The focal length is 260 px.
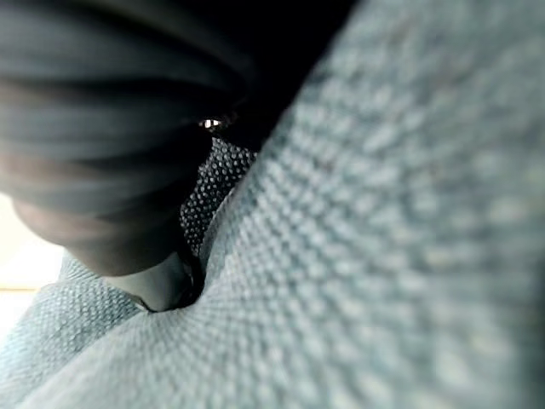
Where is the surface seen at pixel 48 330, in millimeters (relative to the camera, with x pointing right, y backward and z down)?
(-70, -83, 37)

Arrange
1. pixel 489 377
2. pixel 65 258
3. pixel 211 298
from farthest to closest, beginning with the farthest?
pixel 65 258, pixel 211 298, pixel 489 377

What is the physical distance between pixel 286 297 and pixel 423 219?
0.065ft

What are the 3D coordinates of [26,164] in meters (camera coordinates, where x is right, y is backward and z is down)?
(-0.035, -0.038, -0.008)

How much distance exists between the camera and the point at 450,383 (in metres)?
0.02

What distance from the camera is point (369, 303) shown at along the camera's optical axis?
29 millimetres

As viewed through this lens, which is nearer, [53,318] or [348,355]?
[348,355]

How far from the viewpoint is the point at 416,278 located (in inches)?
1.07

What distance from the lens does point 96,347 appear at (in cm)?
6.4

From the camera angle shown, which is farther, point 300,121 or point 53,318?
point 53,318

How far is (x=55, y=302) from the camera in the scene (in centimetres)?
8.9

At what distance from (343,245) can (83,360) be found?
0.07 meters

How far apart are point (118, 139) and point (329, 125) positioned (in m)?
0.03

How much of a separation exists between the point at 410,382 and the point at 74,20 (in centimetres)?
5.0

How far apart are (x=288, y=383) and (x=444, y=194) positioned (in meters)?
0.03

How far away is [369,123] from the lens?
0.109 ft

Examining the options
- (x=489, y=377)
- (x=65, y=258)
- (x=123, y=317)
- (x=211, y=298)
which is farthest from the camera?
(x=65, y=258)

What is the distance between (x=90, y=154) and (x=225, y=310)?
3.2 centimetres

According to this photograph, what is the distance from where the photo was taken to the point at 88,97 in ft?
0.11

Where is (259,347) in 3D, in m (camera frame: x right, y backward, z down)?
(-0.001, -0.036, 0.018)

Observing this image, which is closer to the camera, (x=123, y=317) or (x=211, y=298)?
(x=211, y=298)

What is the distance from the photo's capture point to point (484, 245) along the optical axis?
0.03 meters

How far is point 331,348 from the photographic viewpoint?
30 mm
